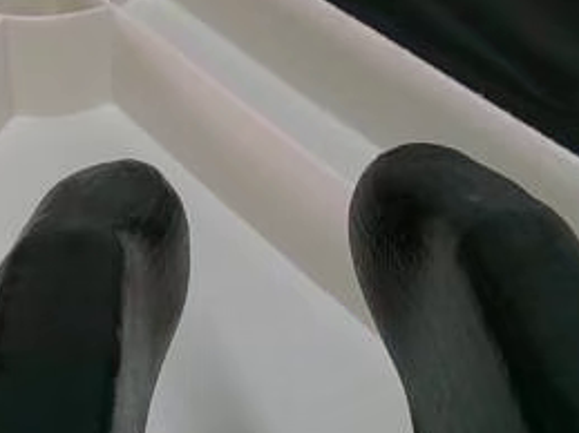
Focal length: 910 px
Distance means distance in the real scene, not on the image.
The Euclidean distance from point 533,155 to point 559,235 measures 5.8 in.
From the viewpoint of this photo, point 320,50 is 10.2 in away.
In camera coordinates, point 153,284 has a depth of 3.3 in.
